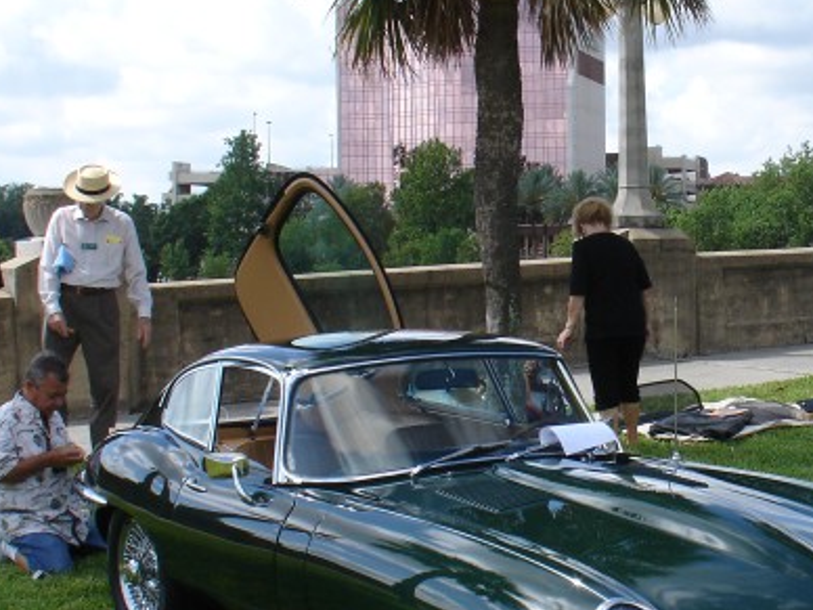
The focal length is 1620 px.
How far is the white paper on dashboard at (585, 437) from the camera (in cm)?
567.6
